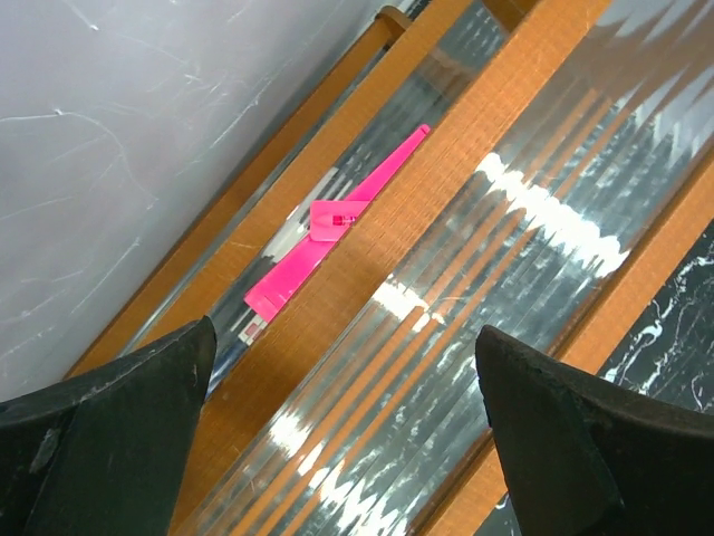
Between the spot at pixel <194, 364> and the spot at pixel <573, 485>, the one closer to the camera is the spot at pixel <573, 485>.
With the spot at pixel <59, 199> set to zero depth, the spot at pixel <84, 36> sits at -48 mm.
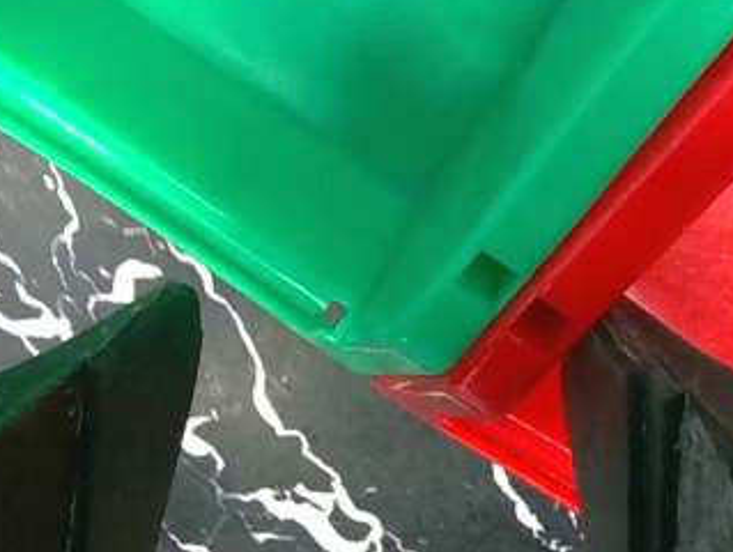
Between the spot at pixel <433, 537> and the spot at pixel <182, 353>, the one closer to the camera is the spot at pixel <182, 353>.
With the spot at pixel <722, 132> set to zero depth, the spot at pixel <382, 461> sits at 132 mm.
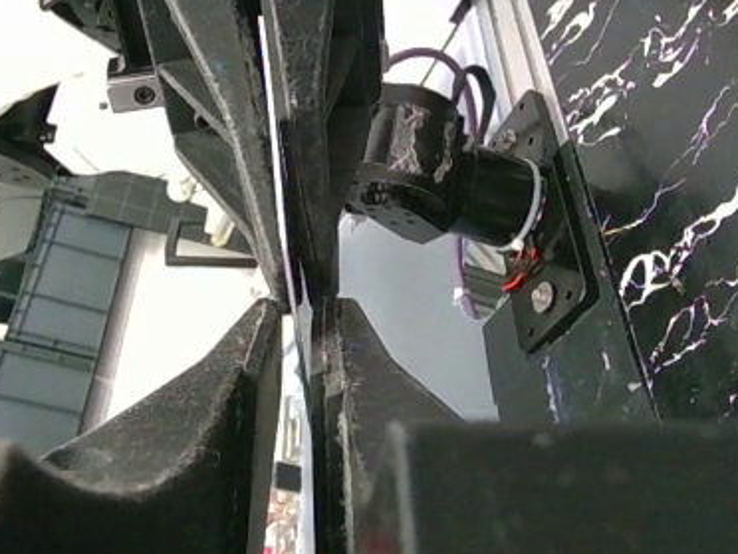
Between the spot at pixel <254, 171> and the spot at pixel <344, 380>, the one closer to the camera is the spot at pixel <344, 380>.
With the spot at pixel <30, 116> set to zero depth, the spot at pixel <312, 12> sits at -324 mm.
